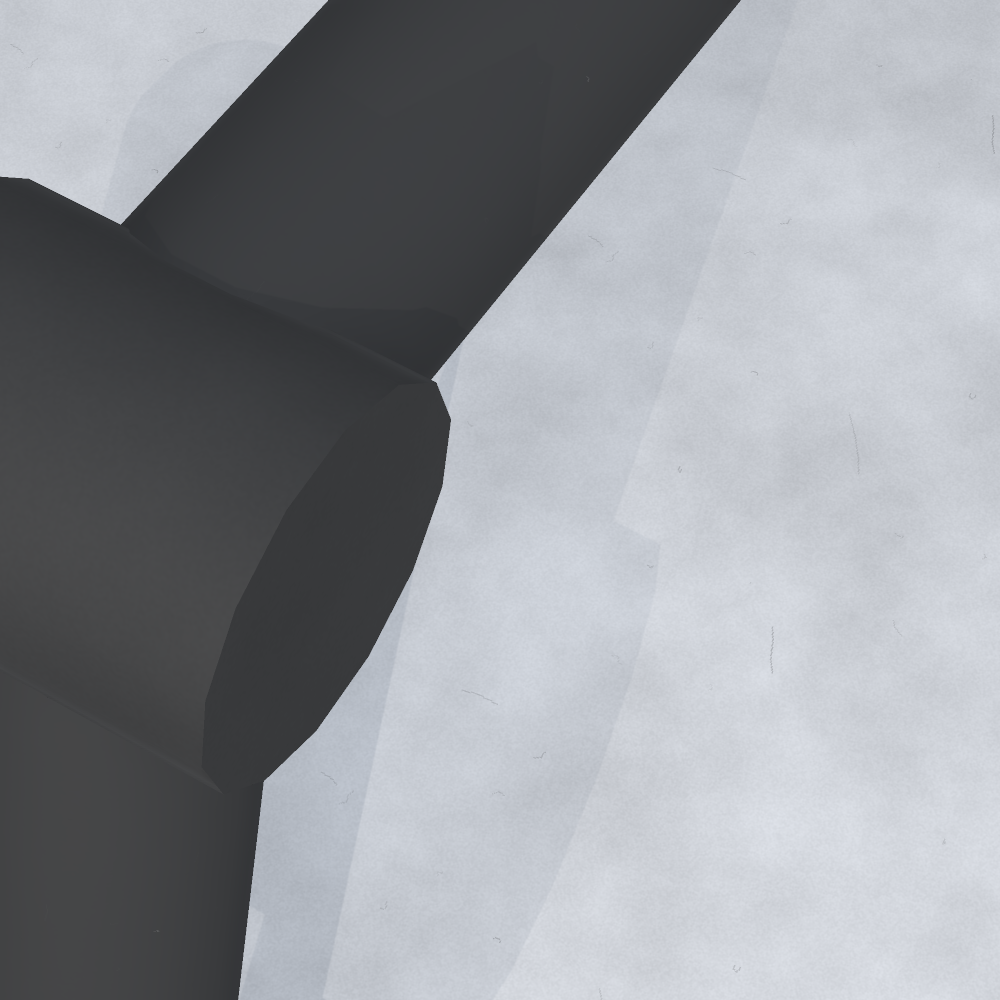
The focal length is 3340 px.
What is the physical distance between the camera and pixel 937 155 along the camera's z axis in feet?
3.25

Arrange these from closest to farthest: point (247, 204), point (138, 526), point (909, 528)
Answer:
point (138, 526)
point (247, 204)
point (909, 528)

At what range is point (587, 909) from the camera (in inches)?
34.04

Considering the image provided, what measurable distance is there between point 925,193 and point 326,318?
0.57m

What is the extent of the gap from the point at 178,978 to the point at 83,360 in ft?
0.37

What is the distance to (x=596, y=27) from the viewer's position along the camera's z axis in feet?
1.54

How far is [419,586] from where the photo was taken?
91.6cm

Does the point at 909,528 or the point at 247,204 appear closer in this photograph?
the point at 247,204

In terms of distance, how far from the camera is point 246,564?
401 millimetres

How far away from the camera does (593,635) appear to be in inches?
35.72

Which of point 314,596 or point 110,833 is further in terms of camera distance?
point 110,833

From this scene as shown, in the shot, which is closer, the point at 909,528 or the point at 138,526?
the point at 138,526

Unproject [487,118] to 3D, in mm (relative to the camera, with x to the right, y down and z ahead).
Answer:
(-2, -52, 453)

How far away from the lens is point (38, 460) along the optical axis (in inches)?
16.11

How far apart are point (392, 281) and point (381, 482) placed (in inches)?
1.17

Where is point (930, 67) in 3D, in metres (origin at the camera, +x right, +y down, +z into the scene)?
(0.130, -0.131, 1.009)

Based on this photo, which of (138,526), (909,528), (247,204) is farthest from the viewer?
(909,528)

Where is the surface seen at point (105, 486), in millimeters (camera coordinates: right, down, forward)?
(-48, -2, 406)

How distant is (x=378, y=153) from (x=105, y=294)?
4.7 centimetres

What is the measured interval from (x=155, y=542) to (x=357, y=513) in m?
0.03

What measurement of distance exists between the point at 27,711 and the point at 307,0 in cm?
61.3

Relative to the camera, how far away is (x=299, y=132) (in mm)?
445

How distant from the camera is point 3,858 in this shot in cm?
46.4
